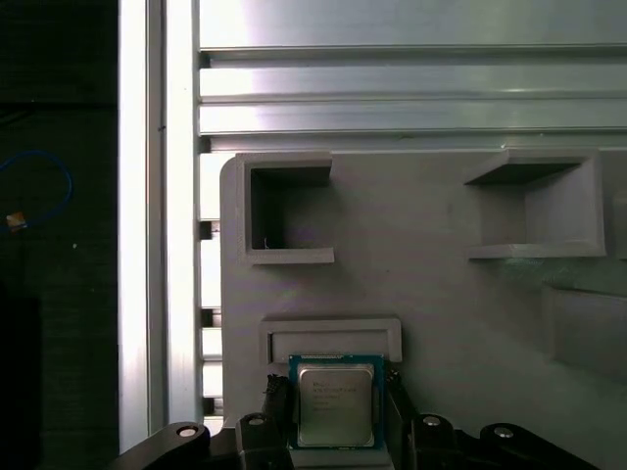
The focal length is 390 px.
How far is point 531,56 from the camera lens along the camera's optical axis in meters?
0.183

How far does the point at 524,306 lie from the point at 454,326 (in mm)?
33

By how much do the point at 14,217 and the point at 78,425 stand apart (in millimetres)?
581

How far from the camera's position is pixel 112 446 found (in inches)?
39.78

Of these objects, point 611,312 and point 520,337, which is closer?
point 611,312

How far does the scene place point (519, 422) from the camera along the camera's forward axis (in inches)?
6.66

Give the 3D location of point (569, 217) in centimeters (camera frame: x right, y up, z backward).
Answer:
(9.5, 0.8, -14.2)

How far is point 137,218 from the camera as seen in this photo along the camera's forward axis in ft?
0.581

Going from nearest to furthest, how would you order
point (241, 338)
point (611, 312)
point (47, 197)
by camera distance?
point (611, 312) → point (241, 338) → point (47, 197)

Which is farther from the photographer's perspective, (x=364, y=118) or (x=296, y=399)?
(x=364, y=118)

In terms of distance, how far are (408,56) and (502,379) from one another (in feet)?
0.506

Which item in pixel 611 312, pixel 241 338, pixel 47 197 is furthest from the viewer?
pixel 47 197

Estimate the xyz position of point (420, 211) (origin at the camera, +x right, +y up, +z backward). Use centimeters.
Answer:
(4.7, 1.2, -17.1)

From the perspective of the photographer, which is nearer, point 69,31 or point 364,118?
point 364,118

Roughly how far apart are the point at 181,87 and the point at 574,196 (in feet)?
0.560

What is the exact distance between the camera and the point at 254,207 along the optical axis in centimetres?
13.9

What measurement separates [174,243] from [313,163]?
0.081m

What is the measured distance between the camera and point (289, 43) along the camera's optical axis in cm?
18.1

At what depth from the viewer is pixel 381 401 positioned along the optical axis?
0.462 feet

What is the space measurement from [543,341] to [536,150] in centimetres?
8.7

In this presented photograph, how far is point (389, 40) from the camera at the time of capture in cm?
18.1

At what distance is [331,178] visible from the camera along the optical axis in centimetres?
17.1

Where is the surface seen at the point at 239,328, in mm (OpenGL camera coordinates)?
(-32, -39, -169)
